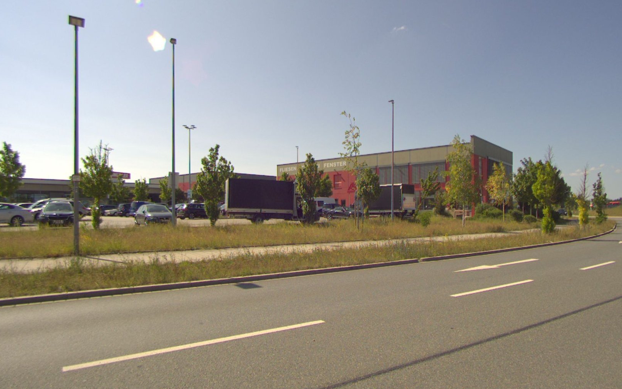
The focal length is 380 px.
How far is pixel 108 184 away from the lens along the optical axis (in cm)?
1897

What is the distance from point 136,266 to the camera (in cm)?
927

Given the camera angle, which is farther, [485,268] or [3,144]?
[3,144]

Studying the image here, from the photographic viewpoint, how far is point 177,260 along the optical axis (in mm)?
10038

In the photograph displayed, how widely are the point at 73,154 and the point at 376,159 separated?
64.7 m

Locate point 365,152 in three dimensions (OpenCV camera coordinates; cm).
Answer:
(1059, -793, 7461)

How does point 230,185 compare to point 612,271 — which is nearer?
point 612,271

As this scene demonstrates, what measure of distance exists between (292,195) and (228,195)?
16.0ft

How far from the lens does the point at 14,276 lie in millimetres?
7960

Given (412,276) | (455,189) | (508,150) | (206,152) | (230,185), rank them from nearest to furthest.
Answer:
1. (412,276)
2. (206,152)
3. (230,185)
4. (455,189)
5. (508,150)

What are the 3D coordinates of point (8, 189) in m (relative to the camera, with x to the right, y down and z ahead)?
(-23.37, -0.38, 28.50)

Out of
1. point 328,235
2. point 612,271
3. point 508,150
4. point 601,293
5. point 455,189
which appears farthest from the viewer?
point 508,150

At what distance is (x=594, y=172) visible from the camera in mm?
45705

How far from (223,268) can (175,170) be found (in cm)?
1348

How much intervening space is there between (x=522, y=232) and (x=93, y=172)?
23335 millimetres

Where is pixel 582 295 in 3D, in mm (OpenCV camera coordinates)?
(4739, 1692, 6720)

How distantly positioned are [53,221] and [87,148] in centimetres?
376

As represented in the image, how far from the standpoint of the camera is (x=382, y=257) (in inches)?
450

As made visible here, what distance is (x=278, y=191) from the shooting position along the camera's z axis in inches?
1127

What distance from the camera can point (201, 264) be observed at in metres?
10.2

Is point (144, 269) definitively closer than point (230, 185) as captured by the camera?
Yes

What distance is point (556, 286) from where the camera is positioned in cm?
742

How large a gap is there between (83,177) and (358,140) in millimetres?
14346
